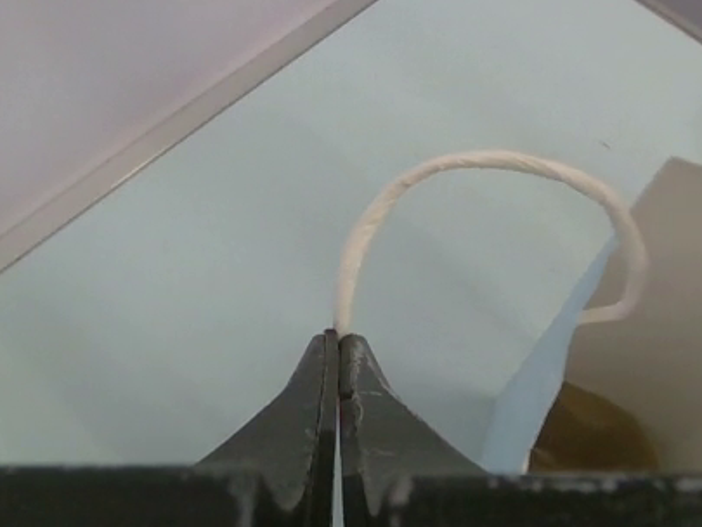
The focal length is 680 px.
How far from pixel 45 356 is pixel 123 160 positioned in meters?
0.16

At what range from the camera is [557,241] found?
51.6cm

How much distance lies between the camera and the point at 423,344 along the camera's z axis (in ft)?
1.52

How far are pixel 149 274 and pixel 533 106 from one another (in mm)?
343

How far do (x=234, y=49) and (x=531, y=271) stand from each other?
0.29 metres

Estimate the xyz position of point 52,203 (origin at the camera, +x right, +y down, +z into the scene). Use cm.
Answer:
(-21.6, -4.3, 48.6)

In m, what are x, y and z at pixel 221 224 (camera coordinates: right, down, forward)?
(-0.094, -0.028, 0.489)

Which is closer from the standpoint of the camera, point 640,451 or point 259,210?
point 640,451

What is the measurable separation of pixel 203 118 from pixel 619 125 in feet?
1.14

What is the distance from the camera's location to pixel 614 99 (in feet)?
1.93

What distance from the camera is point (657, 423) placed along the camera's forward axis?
0.39 metres

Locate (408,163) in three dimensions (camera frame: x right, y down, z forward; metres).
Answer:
(0.045, -0.078, 0.533)

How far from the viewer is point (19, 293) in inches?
17.65

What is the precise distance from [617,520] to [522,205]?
0.51m

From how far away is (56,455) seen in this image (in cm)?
40.4

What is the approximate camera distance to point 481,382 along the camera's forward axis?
0.46 meters

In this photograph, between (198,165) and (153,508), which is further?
(198,165)

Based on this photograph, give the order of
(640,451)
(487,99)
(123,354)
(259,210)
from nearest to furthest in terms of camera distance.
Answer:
(640,451), (123,354), (259,210), (487,99)

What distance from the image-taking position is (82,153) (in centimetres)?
48.4

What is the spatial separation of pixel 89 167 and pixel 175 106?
84mm

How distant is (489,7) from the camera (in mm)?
626

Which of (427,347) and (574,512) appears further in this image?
(427,347)

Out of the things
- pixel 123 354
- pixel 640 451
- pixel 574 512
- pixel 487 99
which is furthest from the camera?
pixel 487 99
